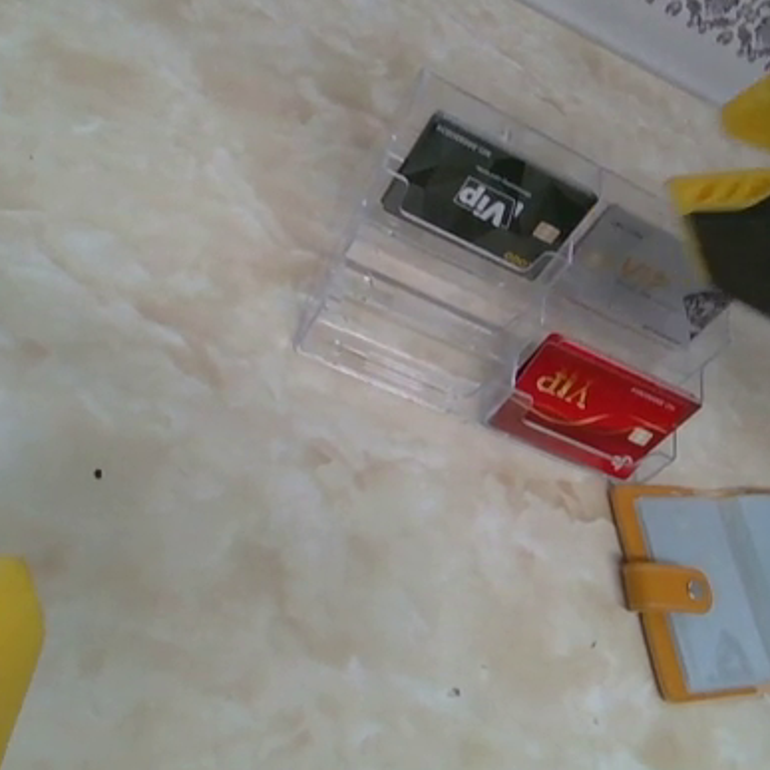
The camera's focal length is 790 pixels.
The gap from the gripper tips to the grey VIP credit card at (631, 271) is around 31.5 centimetres.
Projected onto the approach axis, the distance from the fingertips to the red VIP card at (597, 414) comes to 25.9 centimetres.
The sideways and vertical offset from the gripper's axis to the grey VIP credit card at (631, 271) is 10.0 centimetres to the right and 7.7 centimetres down.
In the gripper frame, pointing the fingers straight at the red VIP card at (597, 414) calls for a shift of 8.4 centimetres to the right and 14.2 centimetres down.
